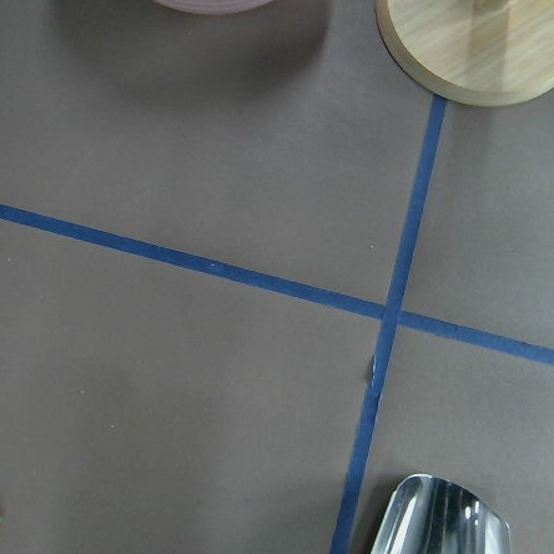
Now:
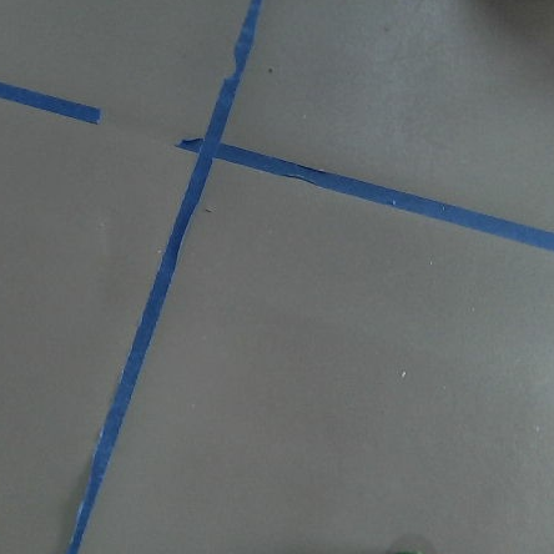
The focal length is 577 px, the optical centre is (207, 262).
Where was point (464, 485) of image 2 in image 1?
[22, 440]
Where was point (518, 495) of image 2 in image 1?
[63, 446]
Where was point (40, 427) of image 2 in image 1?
out of view
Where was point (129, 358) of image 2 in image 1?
out of view
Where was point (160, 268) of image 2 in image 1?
out of view
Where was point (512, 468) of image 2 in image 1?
[60, 424]
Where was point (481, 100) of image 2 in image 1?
[58, 124]
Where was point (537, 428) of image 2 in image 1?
[82, 391]
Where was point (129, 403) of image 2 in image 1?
out of view
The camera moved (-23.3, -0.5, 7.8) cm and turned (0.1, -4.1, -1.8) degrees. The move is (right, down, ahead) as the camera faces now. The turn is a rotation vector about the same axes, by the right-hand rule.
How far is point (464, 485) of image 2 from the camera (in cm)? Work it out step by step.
Match in image 1: (22, 440)
Lens distortion: small
With the camera's turn undone = (22, 440) rotated by (-0.1, 4.1, 1.8) degrees = (61, 432)
Disparity in x = 61 - 464 = -403 px
Pixels from centre = 61 - 207 = -146 px
Depth = (focal length × move right - pixels from centre × move ahead) / disparity = (577 × (-23.3) - (-146) × 7.8) / (-403) = (-13444.1 - (-1138.8)) / (-403) = -12305.3 / (-403) = 30.5 cm
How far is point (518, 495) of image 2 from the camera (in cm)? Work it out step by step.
Match in image 1: (63, 446)
Lens distortion: small
With the camera's turn undone = (63, 446) rotated by (-0.1, 4.1, 1.8) degrees = (100, 440)
Disparity in x = 100 - 518 = -418 px
Pixels from centre = 100 - 207 = -107 px
Depth = (focal length × move right - pixels from centre × move ahead) / disparity = (577 × (-23.3) - (-107) × 7.8) / (-418) = (-13444.1 - (-834.6)) / (-418) = -12609.5 / (-418) = 30.2 cm
